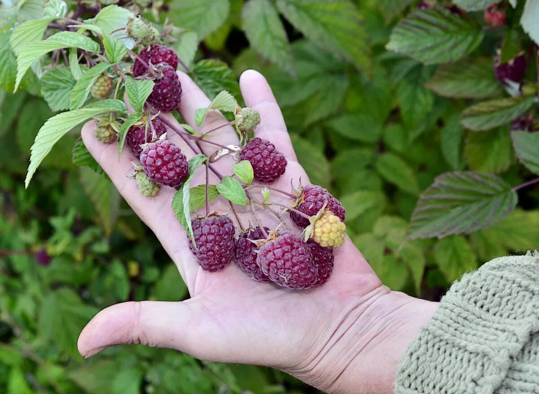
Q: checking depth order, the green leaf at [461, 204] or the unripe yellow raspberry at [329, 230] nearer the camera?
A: the unripe yellow raspberry
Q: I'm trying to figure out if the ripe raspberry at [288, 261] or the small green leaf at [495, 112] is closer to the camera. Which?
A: the ripe raspberry
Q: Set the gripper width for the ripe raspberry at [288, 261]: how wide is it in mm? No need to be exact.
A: about 24 millimetres
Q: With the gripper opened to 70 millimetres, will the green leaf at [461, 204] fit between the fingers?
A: yep
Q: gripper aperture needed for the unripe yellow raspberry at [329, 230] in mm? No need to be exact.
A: about 17 millimetres
